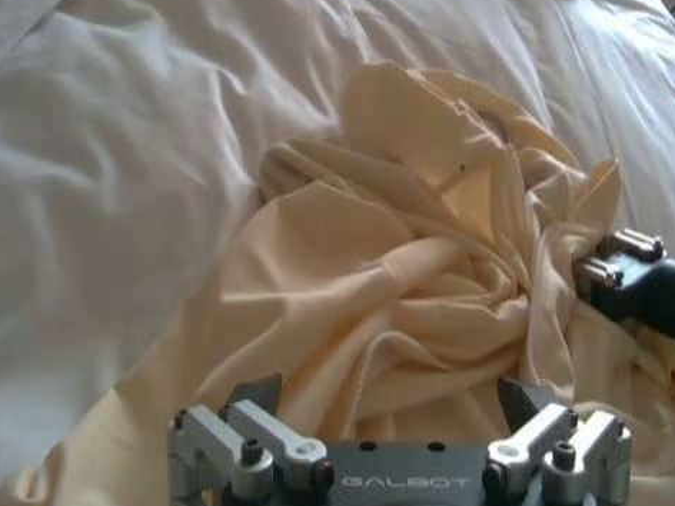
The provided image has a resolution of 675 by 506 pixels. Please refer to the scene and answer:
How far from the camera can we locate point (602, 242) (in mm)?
415

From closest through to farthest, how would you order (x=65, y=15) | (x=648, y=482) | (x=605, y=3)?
(x=648, y=482)
(x=65, y=15)
(x=605, y=3)

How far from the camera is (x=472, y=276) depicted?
354 mm

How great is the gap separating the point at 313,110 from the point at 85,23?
0.221 meters

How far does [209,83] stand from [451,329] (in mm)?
277

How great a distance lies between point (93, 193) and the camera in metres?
0.346

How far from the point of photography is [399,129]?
417mm

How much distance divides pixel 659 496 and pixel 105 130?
17.76 inches

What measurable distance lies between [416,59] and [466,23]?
0.137 metres

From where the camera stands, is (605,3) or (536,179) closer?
(536,179)

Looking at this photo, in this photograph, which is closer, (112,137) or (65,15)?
(112,137)

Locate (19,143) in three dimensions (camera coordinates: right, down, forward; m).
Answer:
(-0.233, -0.061, 0.354)

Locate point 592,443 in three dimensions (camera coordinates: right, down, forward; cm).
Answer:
(7.4, 4.1, 13.0)

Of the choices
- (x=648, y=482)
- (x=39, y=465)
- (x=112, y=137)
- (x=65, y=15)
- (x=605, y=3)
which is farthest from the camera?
(x=605, y=3)

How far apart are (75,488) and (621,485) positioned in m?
0.248

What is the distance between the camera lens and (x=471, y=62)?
603mm

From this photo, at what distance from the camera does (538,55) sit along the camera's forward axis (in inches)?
26.94

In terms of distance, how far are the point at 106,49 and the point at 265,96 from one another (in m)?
0.141

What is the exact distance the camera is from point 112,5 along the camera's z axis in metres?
0.474

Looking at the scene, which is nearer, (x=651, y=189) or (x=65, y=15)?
(x=65, y=15)

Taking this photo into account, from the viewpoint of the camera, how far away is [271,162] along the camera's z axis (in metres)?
0.392

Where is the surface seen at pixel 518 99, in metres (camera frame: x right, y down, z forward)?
(0.239, -0.152, 0.590)

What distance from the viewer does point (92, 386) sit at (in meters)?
0.290
